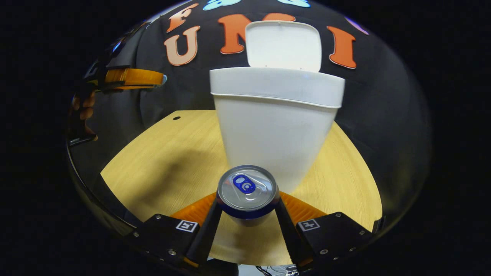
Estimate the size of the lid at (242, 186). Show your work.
Actual span ≈ 5.7 cm
Edge pixels: (218, 182), (276, 193)
Span in pixels = √((276 - 218)² + (193 - 182)²) = 59 px
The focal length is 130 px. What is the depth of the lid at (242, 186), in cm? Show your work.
Depth = focal length × actual span / span in pixels = 130 × 5.7 / 59 = 12.6 cm
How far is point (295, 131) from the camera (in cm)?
17.0
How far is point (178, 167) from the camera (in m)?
0.375
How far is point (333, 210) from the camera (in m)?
0.226
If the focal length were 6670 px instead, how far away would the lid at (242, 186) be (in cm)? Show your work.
Depth = focal length × actual span / span in pixels = 6670 × 5.7 / 59 = 644.4 cm
